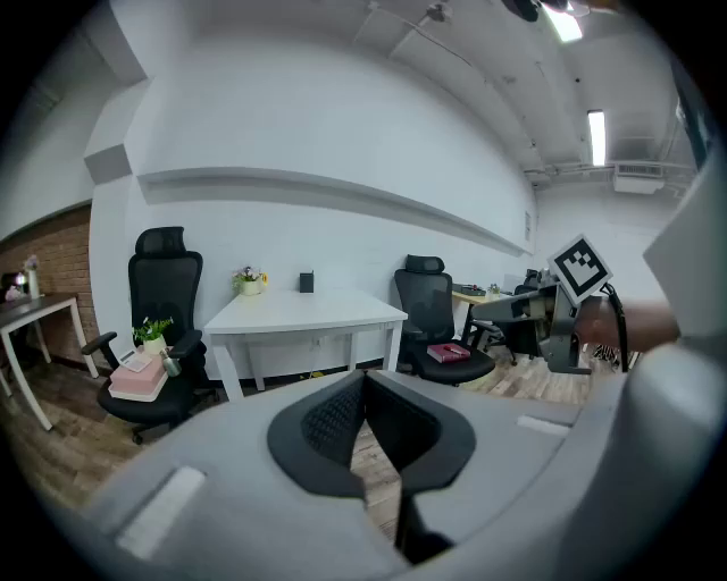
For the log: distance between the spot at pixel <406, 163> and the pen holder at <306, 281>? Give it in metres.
I get 1.145 m.
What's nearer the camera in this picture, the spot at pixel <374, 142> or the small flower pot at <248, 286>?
The small flower pot at <248, 286>, by the look of it.
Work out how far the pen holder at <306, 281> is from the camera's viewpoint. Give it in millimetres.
Somewhere near 1024 mm.
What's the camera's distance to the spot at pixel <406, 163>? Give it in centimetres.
Approximately 112.6 cm.
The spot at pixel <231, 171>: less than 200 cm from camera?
Yes.
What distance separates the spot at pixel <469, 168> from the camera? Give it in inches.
It's about 58.3 in away.
